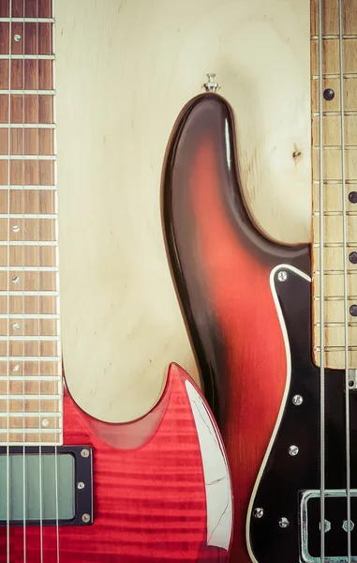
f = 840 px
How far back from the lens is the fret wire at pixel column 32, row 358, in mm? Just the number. 564
